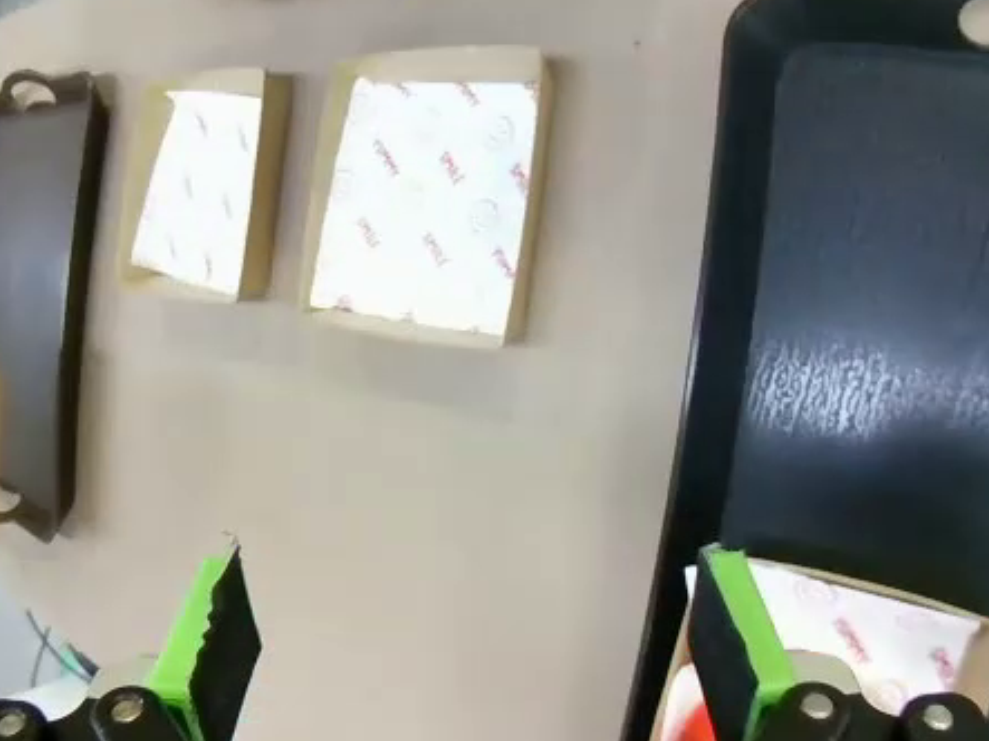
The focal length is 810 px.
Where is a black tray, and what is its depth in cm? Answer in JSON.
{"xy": [927, 380], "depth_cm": 28.9}
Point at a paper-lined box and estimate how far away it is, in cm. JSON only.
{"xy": [431, 161], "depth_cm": 42.4}
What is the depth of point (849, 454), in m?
0.306
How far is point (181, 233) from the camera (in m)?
0.538
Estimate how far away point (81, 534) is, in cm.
61.6
